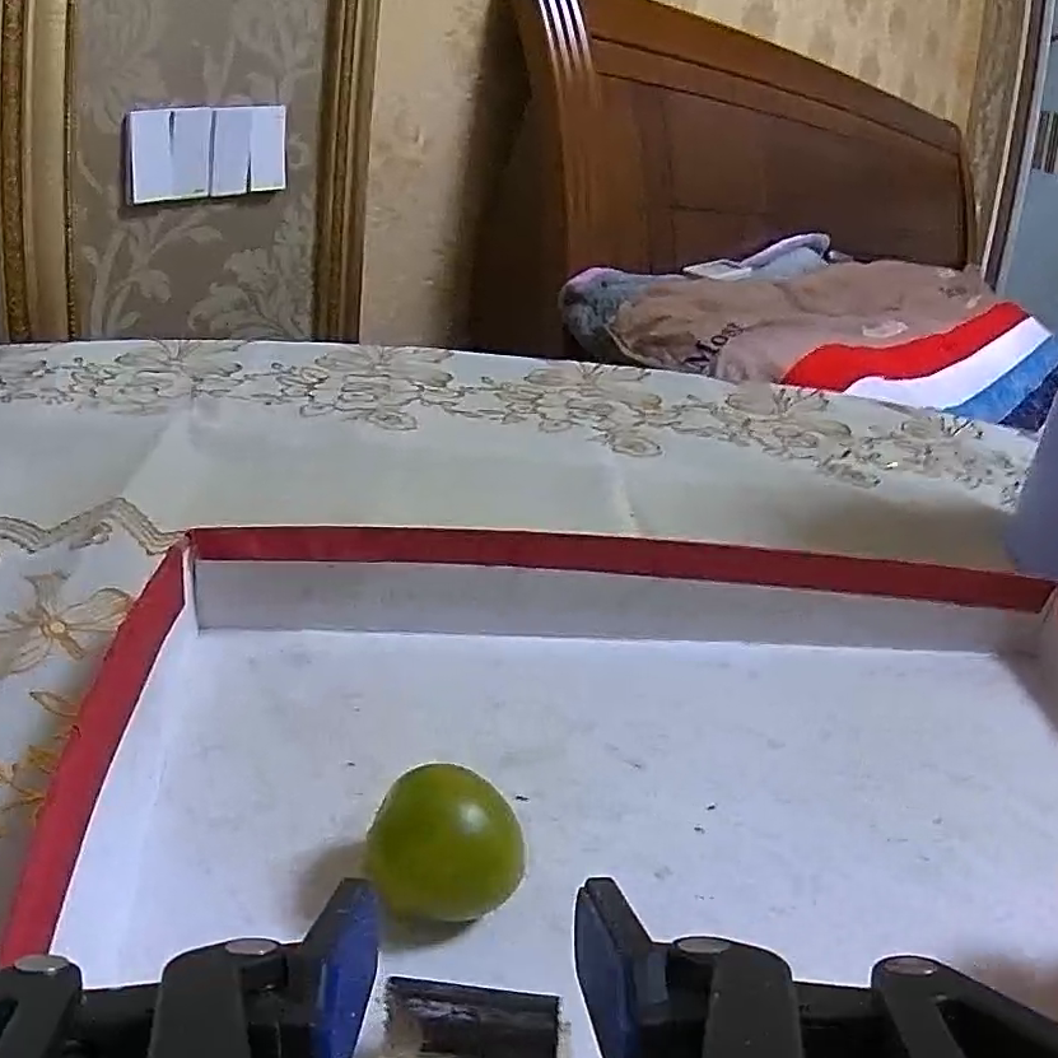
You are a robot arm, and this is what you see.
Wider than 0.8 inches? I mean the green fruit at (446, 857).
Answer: yes
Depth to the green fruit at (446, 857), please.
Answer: approx. 7.8 inches
